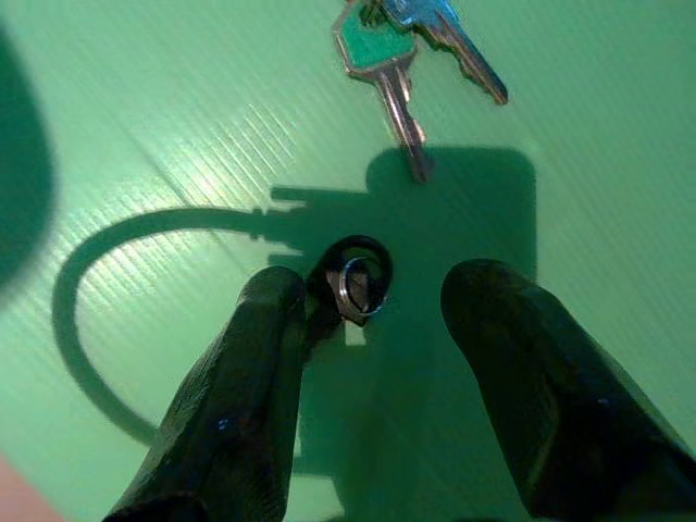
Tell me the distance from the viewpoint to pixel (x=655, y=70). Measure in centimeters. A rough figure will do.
12 cm
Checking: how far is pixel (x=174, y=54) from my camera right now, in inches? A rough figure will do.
4 in
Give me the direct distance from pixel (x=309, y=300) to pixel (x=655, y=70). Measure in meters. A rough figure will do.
0.11 m
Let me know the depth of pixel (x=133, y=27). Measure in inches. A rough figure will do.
4 in
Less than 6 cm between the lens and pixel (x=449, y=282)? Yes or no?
no
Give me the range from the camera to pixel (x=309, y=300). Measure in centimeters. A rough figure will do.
12 cm
